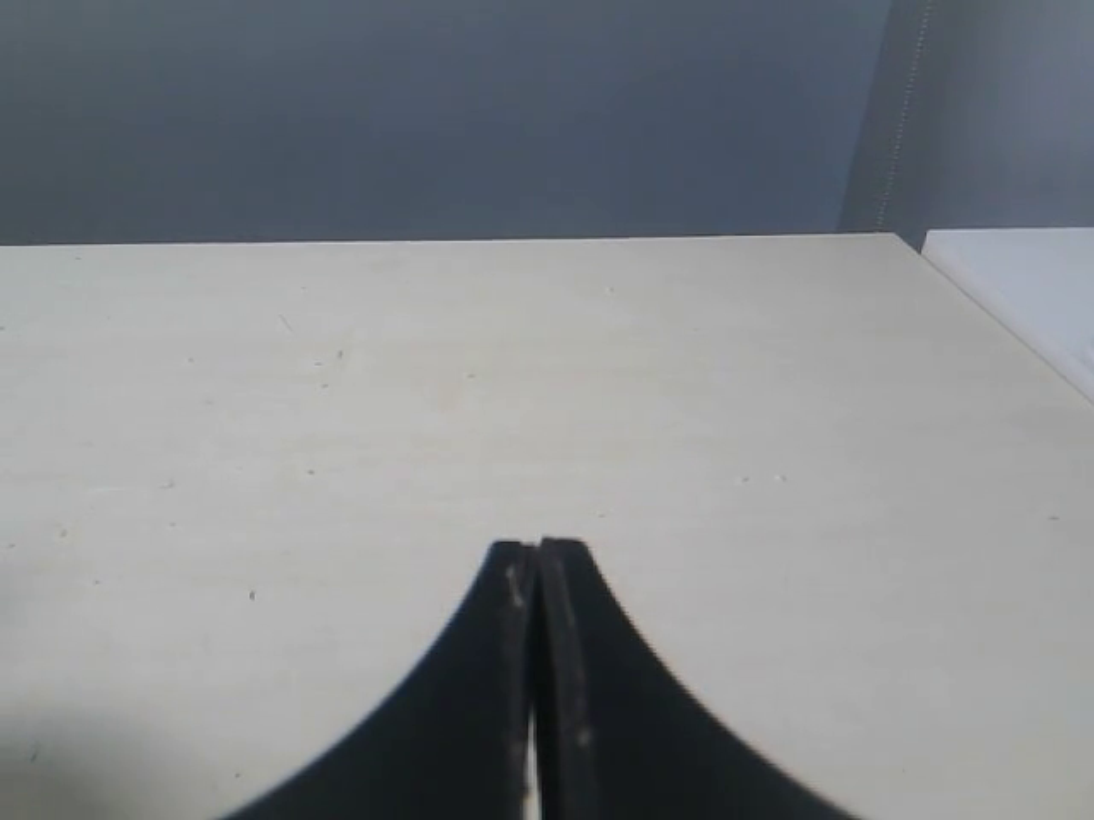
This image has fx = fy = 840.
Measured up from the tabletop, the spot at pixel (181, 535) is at 0.0 centimetres.
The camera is 27.1 centimetres above the tabletop.
